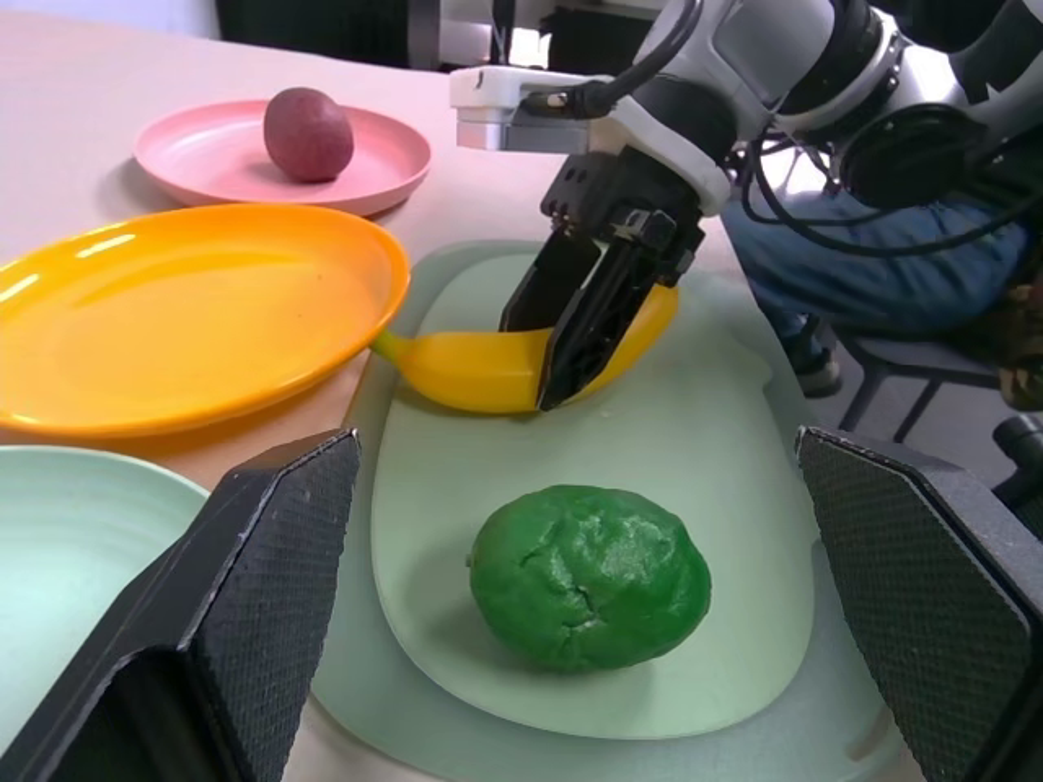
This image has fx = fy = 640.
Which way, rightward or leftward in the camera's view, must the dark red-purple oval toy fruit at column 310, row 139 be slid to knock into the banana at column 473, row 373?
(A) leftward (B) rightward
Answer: (B) rightward
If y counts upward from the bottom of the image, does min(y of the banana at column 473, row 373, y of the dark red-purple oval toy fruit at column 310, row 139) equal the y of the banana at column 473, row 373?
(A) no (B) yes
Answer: (B) yes
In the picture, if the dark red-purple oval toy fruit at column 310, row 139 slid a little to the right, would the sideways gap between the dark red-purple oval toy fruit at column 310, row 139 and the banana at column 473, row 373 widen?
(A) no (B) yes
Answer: (A) no
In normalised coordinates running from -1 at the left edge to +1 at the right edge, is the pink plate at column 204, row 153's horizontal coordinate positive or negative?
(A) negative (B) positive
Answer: (A) negative
